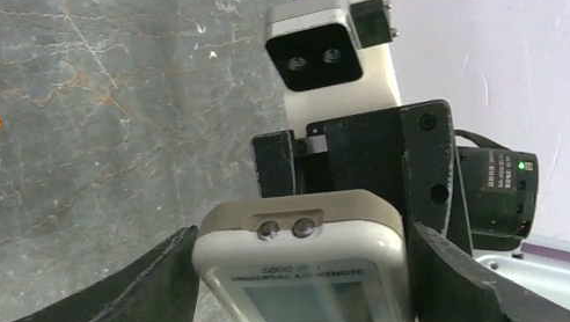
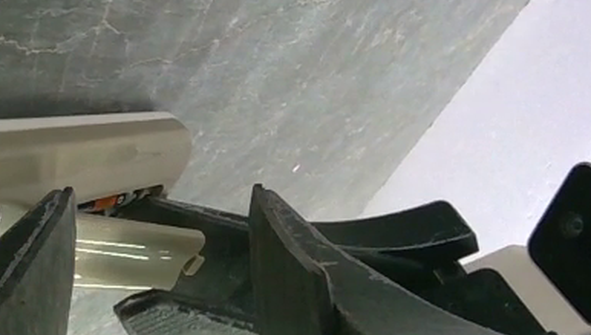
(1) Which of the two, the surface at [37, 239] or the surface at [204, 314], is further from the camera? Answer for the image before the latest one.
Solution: the surface at [204, 314]
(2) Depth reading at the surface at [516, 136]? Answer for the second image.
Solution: 34.0 in
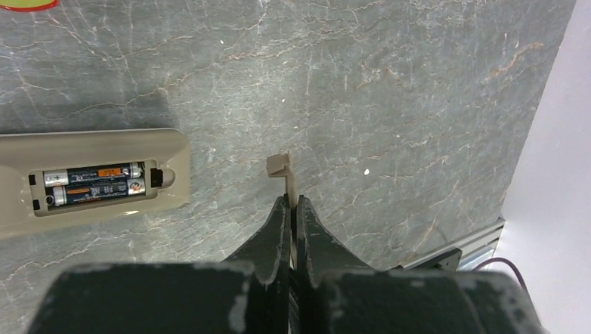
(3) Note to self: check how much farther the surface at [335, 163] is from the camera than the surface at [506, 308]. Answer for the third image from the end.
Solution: 6.4 in
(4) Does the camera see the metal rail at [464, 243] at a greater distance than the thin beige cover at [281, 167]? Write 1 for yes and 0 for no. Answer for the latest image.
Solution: 1
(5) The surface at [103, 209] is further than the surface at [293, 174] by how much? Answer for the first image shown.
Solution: 4.1 in
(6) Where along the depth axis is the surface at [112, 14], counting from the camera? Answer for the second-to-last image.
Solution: 6.2 in
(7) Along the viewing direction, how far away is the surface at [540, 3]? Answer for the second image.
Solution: 33.1 in
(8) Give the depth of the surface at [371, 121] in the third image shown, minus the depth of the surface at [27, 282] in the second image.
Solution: 8.9 in
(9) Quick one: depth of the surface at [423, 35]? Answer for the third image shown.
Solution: 12.7 in
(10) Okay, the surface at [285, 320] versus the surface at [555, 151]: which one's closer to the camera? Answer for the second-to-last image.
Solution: the surface at [285, 320]
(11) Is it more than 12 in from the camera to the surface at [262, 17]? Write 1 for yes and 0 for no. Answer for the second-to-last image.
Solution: 0
